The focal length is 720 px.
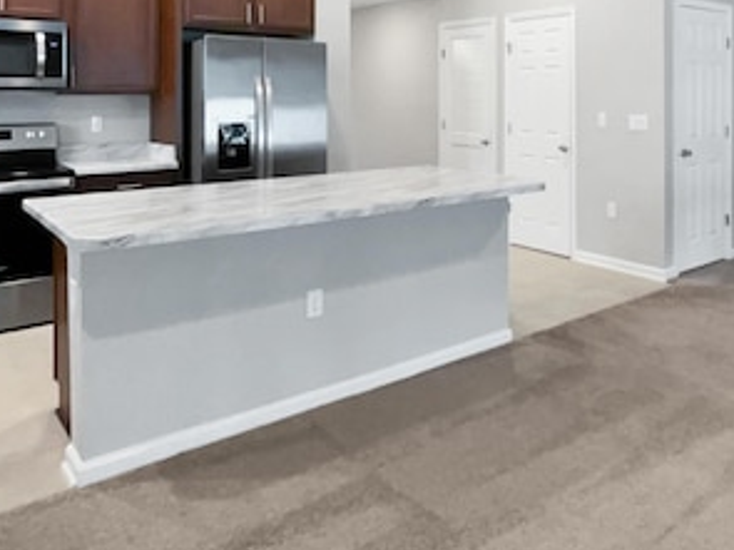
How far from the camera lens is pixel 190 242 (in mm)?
2781

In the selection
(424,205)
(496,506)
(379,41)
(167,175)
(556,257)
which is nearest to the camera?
(496,506)

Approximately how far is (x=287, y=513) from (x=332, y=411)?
731mm

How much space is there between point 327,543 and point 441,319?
57.9 inches

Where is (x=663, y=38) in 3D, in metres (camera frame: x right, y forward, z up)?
(2.12, 4.68, 1.69)

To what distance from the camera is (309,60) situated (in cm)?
487

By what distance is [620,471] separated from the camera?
100 inches

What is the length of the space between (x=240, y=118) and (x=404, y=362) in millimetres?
2122

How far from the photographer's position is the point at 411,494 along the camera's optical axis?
2.53 m

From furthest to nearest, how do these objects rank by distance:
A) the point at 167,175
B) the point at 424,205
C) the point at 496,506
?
the point at 167,175 → the point at 424,205 → the point at 496,506

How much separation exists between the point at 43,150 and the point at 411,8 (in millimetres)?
3877

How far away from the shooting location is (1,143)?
457cm

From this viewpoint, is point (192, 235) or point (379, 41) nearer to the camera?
point (192, 235)

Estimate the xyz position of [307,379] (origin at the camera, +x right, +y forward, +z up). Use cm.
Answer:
(-22, 320, -42)

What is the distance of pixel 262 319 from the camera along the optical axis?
304cm

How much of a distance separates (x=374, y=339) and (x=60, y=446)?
4.13ft

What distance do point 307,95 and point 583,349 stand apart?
99.3 inches

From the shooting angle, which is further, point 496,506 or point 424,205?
point 424,205

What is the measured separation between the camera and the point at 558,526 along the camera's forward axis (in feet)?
7.49

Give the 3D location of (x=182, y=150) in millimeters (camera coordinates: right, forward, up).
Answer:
(-1148, 4800, 832)

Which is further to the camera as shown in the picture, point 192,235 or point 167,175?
point 167,175

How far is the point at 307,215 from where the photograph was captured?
2.66 meters

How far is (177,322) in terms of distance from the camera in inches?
112
